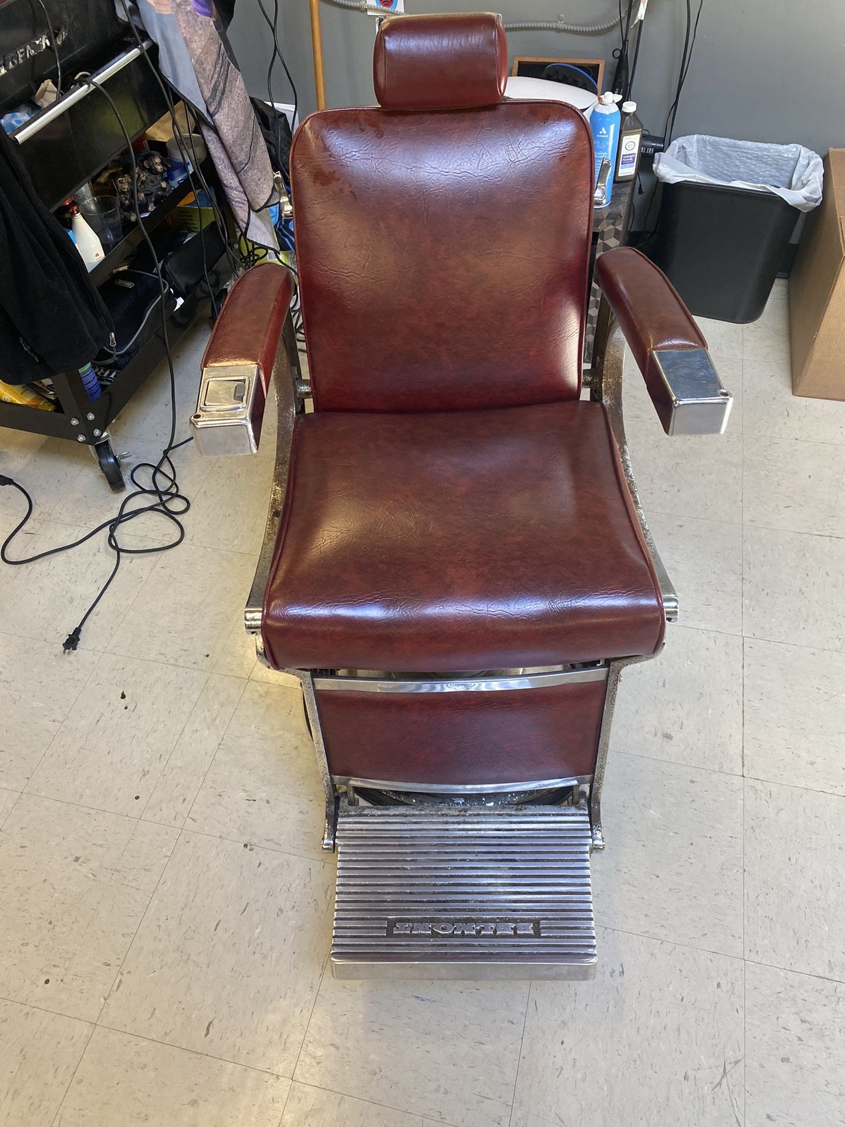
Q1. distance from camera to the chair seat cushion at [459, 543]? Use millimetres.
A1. Measured from the camera, the chair seat cushion at [459, 543] is 1626 mm away.

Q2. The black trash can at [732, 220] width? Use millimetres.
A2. For the black trash can at [732, 220], the width is 372 mm.

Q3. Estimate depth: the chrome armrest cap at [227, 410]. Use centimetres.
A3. The chrome armrest cap at [227, 410] appears at a camera distance of 155.9 cm.

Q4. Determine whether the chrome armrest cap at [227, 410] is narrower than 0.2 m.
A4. yes

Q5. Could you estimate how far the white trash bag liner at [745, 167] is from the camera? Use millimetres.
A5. Measured from the camera, the white trash bag liner at [745, 167] is 2547 mm away.

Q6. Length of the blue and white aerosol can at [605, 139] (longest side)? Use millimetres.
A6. At full length, the blue and white aerosol can at [605, 139] measures close to 212 mm.

